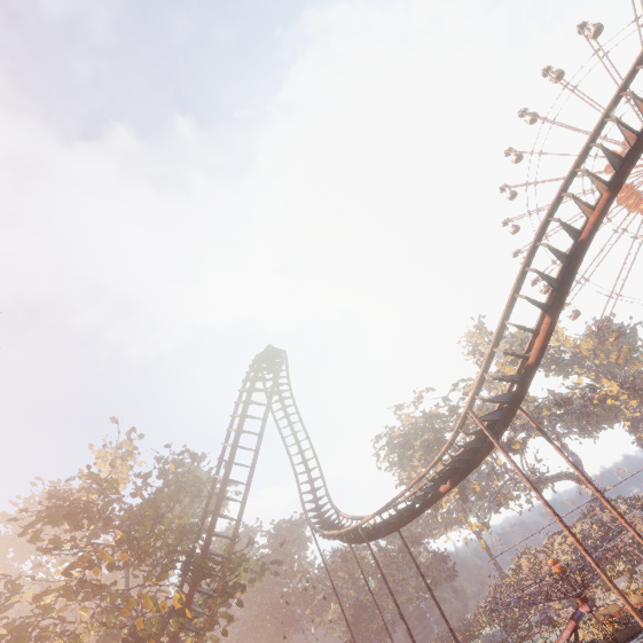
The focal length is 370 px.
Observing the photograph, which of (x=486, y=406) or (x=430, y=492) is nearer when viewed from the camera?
(x=430, y=492)

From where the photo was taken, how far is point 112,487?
20.8 metres

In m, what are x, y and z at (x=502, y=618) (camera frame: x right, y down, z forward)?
(20.78, 34.23, 44.23)

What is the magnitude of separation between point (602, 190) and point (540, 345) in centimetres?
577

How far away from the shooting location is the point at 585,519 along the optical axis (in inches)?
1853

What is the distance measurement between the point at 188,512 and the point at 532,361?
21.2 meters

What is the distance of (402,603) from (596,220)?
263 feet

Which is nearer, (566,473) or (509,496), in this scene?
(566,473)

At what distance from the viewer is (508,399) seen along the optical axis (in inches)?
529

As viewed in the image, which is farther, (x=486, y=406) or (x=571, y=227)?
(x=486, y=406)

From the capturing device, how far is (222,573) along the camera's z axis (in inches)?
772

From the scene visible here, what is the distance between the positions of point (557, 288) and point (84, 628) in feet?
90.6

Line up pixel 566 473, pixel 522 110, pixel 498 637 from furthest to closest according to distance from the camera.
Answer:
pixel 522 110, pixel 566 473, pixel 498 637

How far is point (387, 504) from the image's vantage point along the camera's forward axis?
59.8 feet

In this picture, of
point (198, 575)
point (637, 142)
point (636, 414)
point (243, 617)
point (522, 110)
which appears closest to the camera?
point (637, 142)

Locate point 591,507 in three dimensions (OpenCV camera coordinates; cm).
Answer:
(3540, 2433, 5042)

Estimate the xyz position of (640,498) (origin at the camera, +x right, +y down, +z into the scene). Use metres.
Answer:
(37.29, 20.67, 45.26)

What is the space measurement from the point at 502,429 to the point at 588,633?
22.0 metres

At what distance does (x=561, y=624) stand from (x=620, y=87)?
131ft

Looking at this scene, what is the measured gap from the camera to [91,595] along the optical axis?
64.1 feet

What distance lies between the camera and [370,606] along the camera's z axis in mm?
54649

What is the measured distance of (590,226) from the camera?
40.7 ft

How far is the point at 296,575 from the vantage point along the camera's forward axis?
75094 mm
